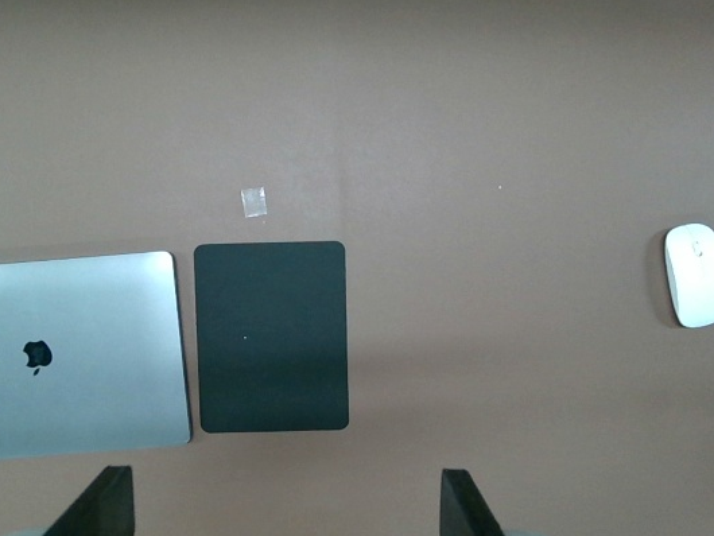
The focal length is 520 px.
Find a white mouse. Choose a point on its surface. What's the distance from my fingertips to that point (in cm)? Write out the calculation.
Where the fingertips would meet: at (288, 480), depth ≈ 16.4 cm
White mouse: at (698, 274), depth ≈ 55.2 cm
Forward = object depth - fingertip depth = 55.2 - 16.4 = 38.8 cm
Right of the fingertips ≈ 41.3 cm
Down from the fingertips ≈ -7.2 cm
Total distance = √(forward² + right² + down²) = √(38.8² + 41.3² + (-7.2)²) = 57.1 cm
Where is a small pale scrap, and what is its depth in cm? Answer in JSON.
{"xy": [252, 195], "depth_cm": 55.8}
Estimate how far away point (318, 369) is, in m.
0.571
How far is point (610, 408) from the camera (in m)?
0.579
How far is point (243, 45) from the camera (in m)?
0.548
